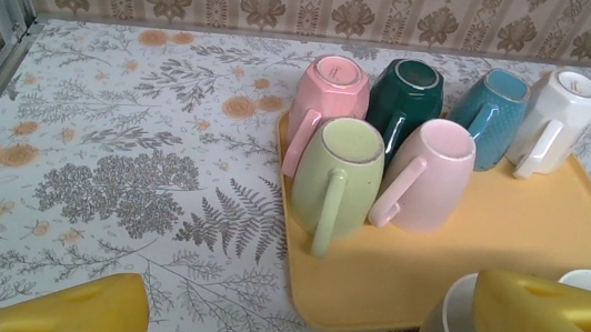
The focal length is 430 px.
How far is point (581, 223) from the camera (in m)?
0.485
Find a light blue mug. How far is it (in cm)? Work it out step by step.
Location: (490, 110)
Opposite edges: (463, 95), (515, 137)
Apparent size = sqrt((515 - 463)^2 + (137 - 95)^2) = 67 px
Real size: about 7.4 cm
Distance from the camera = focal length * real size / apparent size = 430 * 7.4 / 67 = 47.5 cm
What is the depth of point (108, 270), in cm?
37.7
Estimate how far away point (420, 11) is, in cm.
68.2
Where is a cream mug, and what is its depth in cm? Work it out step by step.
Location: (563, 104)
Opposite edges: (536, 172), (576, 72)
Apparent size = sqrt((576 - 536)^2 + (172 - 72)^2) = 108 px
Real size: about 12.5 cm
Distance from the camera = focal length * real size / apparent size = 430 * 12.5 / 108 = 49.8 cm
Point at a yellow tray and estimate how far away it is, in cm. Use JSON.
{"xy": [541, 225], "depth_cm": 47.5}
